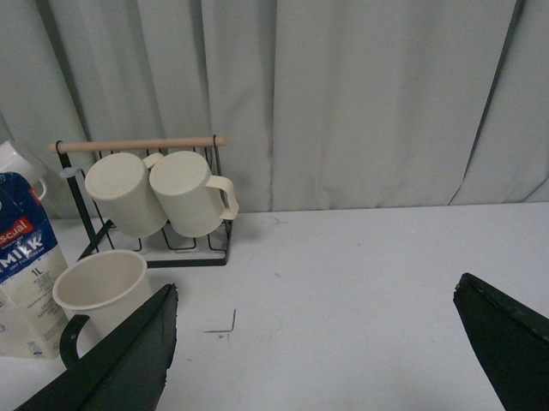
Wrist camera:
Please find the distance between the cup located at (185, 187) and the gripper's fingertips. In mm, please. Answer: 335 mm, roughly.
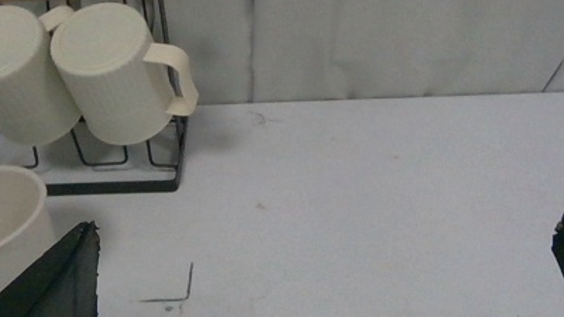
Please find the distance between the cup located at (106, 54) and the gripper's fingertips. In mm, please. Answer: 341 mm, roughly.
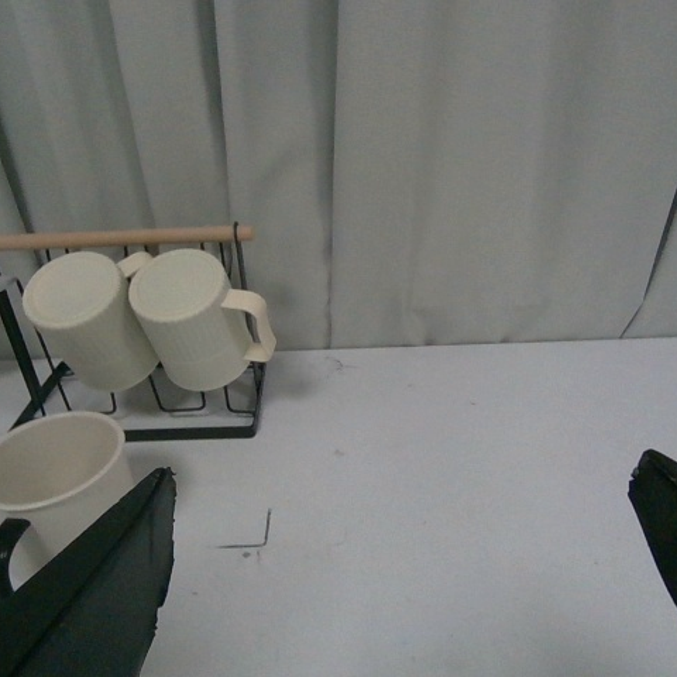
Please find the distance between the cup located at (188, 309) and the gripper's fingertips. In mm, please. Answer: 335 mm, roughly.
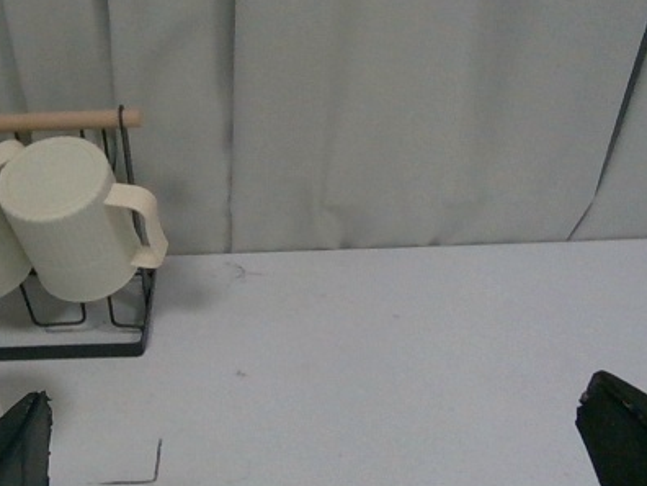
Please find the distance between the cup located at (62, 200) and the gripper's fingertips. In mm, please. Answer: 338 mm, roughly.
